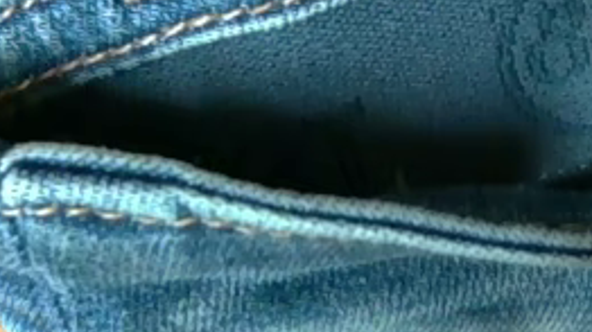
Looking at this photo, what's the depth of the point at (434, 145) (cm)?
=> 7.8 cm
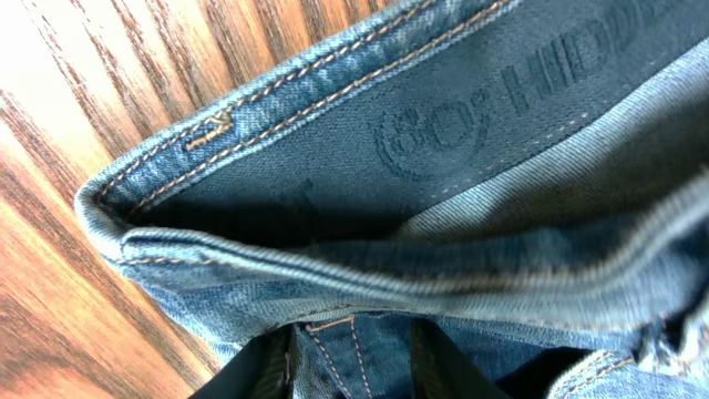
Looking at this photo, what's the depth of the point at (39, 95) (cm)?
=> 6.4 cm
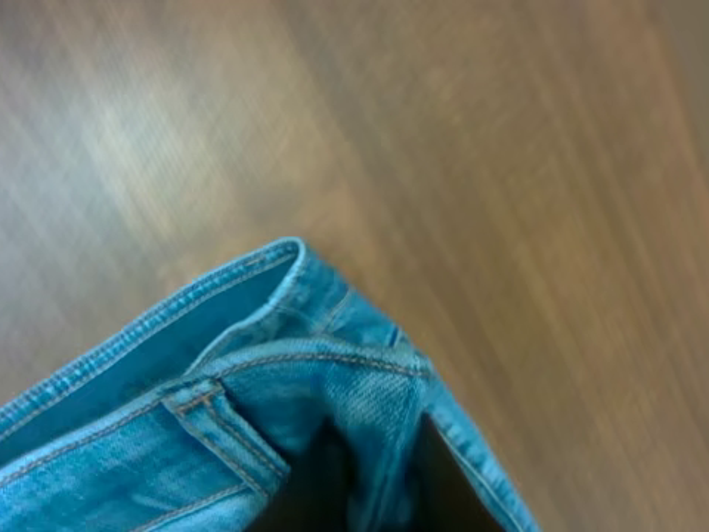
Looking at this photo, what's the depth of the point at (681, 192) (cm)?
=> 34.9 cm
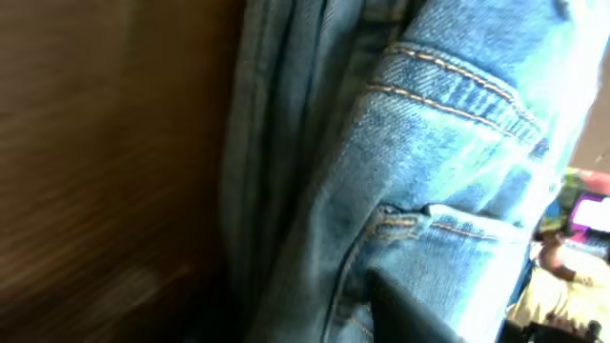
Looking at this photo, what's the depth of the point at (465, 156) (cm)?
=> 9.5 cm
